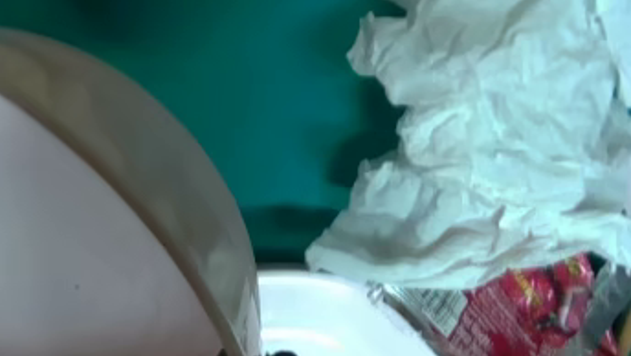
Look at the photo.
The point at column 276, row 309 is it farther from camera than the point at column 397, row 257? Reply YES or NO.
Answer:
YES
How far is the point at column 397, row 257 from the point at column 602, row 329?
Answer:
approx. 8.9 centimetres
Checking: how far is the point at column 276, row 96 from the point at column 265, row 153?
Answer:
approx. 2.2 centimetres
quick check: the point at column 276, row 96 or the point at column 419, row 85 closer to cam?
Answer:
the point at column 419, row 85
